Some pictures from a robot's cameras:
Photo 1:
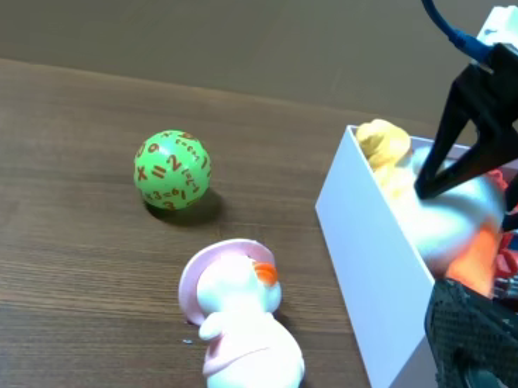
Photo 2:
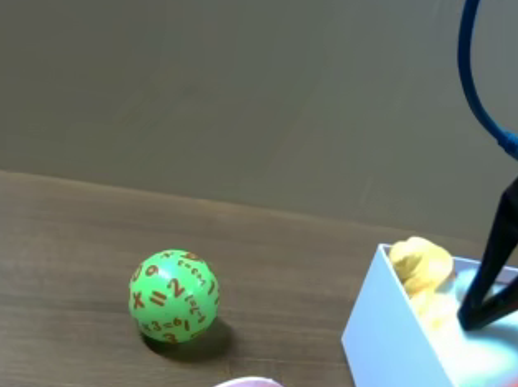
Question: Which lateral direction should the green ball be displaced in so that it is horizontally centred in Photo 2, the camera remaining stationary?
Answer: right

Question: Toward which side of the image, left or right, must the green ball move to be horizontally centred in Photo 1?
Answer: right

